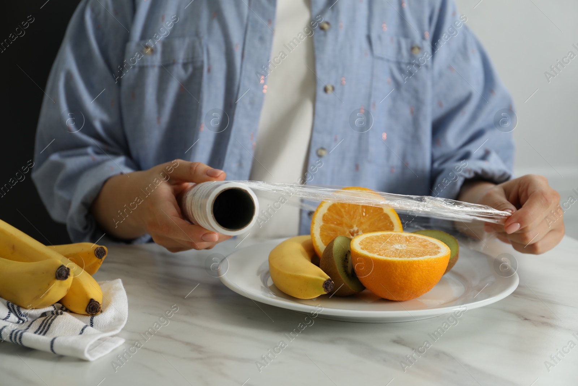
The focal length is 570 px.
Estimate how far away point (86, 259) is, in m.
0.531
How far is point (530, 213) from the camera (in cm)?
58.1
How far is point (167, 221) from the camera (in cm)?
57.2
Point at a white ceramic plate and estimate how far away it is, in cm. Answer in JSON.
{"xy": [367, 306], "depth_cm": 47.5}
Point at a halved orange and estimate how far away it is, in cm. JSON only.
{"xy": [398, 263], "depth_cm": 46.3}
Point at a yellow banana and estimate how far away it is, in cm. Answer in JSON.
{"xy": [297, 269], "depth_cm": 48.6}
